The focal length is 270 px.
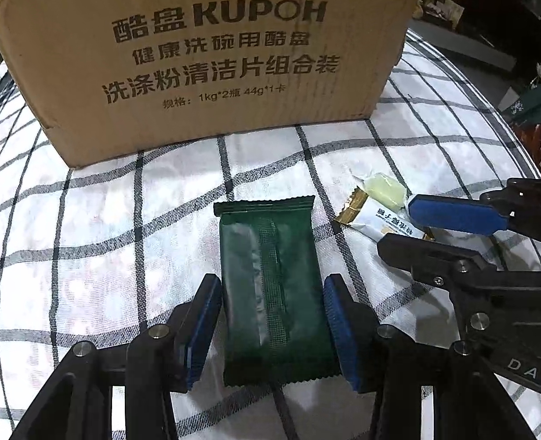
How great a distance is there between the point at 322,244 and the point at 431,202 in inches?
2.55

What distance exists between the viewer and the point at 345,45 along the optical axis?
12.4 centimetres

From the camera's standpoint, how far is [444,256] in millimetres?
96

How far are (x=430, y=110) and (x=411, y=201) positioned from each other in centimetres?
13.9

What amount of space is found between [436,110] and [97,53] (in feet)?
0.906

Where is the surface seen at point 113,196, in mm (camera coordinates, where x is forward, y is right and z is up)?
(147, -97, 14)

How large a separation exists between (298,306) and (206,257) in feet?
0.173

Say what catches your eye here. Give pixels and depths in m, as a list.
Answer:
- dark green snack packet [270,291]: 0.115 m
- checked cloth [99,247]: 0.131 m
- cardboard box [210,36]: 0.104 m

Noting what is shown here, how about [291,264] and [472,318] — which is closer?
[472,318]

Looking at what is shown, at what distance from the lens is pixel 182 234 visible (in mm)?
139

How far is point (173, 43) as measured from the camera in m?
0.102

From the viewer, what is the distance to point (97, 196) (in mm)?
146

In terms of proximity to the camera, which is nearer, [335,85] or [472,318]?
[472,318]

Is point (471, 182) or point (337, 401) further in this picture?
point (471, 182)

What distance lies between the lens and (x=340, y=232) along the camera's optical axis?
145mm

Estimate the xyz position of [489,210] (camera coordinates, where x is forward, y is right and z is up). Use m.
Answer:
(0.101, 0.108, 0.004)

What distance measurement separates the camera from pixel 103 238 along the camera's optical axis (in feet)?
0.440

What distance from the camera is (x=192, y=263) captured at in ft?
0.433
